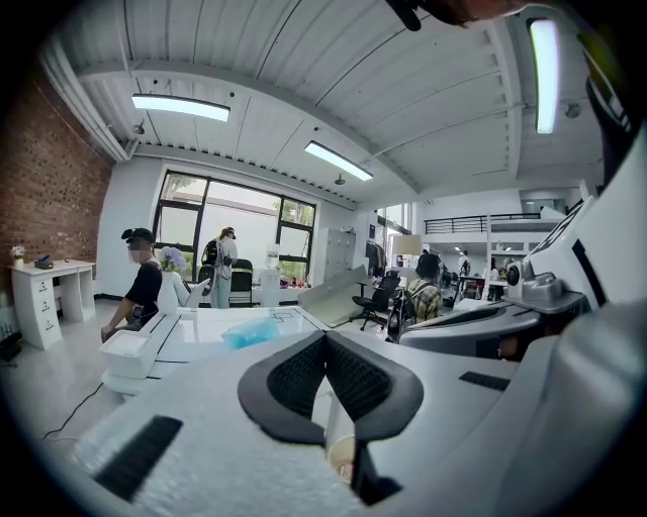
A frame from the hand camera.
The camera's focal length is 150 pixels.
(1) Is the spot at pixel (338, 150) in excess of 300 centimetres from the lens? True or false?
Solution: false
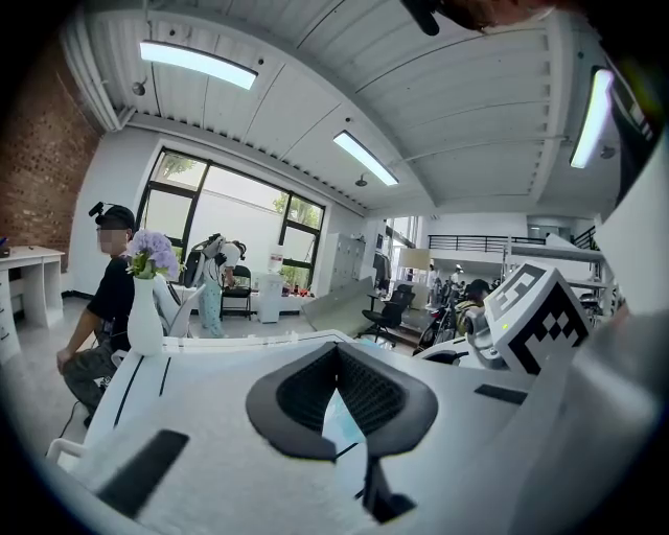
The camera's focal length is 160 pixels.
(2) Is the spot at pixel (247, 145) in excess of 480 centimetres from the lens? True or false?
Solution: false
